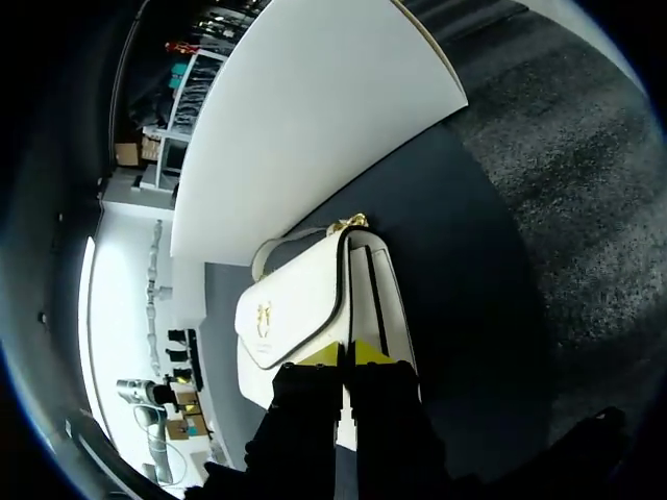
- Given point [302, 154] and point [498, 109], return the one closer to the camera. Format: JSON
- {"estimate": "point [498, 109]"}
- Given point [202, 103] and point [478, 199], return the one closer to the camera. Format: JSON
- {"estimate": "point [478, 199]"}
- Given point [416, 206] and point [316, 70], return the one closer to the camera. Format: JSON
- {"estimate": "point [316, 70]"}
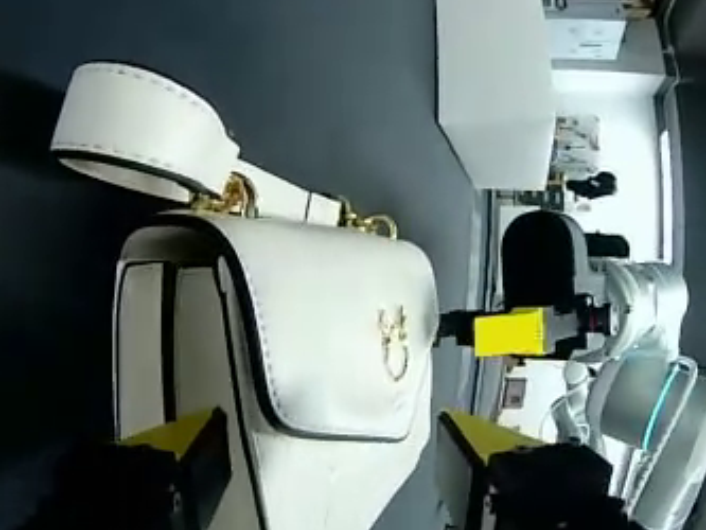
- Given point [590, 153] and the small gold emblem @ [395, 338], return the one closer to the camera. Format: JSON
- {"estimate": "small gold emblem @ [395, 338]"}
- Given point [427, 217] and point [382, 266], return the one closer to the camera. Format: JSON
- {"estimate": "point [382, 266]"}
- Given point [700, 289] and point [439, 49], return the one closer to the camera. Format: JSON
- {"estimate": "point [439, 49]"}
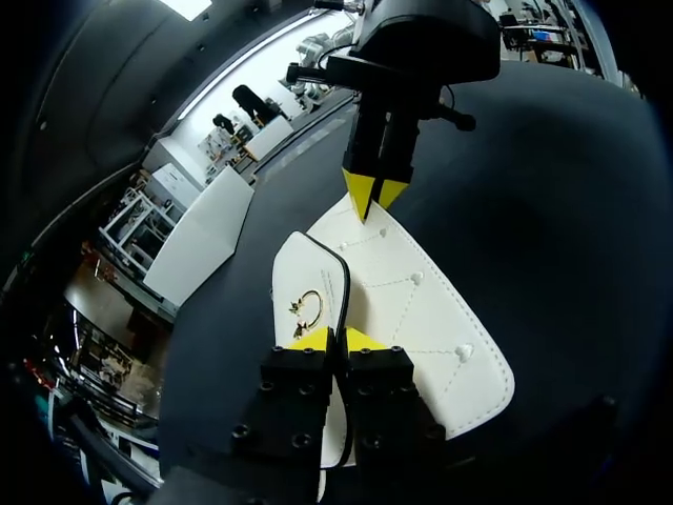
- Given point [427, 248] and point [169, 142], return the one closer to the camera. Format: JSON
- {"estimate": "point [427, 248]"}
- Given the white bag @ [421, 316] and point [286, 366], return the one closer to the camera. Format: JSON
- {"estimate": "point [286, 366]"}
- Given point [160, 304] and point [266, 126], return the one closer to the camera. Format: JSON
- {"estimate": "point [266, 126]"}
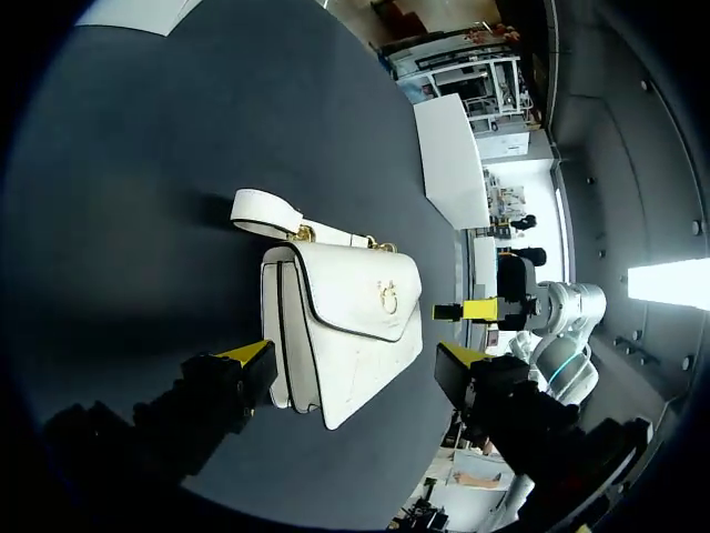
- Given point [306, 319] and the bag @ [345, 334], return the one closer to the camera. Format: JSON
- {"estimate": "point [306, 319]"}
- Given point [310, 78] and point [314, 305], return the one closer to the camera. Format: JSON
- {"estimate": "point [314, 305]"}
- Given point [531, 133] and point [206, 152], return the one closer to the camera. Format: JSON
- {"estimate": "point [206, 152]"}
